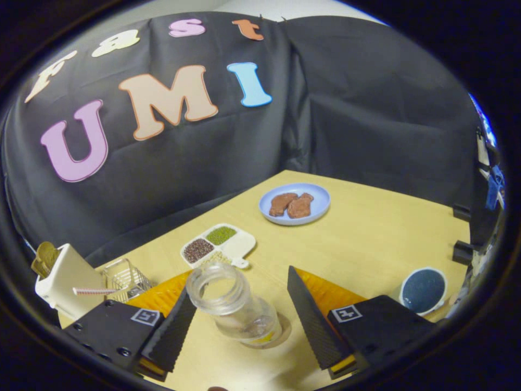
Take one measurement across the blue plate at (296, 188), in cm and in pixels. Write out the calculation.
Real size ≈ 19.6 cm
Opposite edges: (259, 204), (329, 204)
Apparent size = 329 − 259 = 70 px
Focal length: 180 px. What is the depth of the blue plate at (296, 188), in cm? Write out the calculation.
Distance from the camera = focal length × real size ÷ apparent size = 180 × 19.6 ÷ 70 = 50.4 cm
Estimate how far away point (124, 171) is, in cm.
48.6
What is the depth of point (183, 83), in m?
0.487
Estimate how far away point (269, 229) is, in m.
0.425
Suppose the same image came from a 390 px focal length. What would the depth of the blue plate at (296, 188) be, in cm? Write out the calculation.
Distance from the camera = focal length × real size ÷ apparent size = 390 × 19.6 ÷ 70 = 109.2 cm
